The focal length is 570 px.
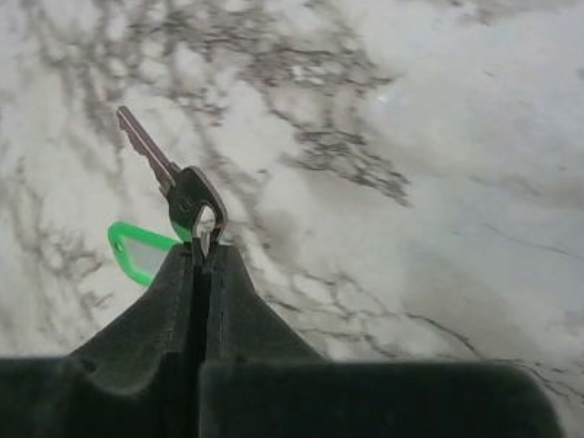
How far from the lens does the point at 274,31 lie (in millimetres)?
303

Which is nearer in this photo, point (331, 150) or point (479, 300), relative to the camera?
point (479, 300)

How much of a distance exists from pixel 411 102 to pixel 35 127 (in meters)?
0.323

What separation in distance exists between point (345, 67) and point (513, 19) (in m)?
0.076

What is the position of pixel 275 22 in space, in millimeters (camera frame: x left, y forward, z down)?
(9, 303, -106)

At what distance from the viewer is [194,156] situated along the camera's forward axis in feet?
1.083

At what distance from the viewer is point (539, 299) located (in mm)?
218

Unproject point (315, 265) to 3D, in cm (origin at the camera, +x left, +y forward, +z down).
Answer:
(-1.0, 27.5, 2.2)

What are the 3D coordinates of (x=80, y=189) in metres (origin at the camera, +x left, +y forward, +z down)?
(0.151, 0.396, -0.021)

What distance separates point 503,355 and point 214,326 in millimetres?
165

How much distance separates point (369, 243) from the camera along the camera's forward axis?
259 mm

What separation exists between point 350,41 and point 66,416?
0.261 m

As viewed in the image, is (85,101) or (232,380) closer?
(232,380)

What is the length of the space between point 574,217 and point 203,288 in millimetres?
158

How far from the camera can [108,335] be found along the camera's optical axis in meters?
0.086

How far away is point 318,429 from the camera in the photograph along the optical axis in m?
0.031

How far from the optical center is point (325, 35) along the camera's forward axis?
28.3 centimetres

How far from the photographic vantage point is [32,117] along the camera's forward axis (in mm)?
446

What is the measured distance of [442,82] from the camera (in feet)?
0.808

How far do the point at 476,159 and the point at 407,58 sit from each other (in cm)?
5.7

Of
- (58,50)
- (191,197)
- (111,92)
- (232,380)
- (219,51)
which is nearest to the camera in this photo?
(232,380)

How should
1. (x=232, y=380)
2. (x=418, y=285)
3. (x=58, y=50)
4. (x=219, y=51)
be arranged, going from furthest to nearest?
(x=58, y=50) > (x=219, y=51) > (x=418, y=285) > (x=232, y=380)

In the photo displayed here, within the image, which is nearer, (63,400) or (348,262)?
(63,400)
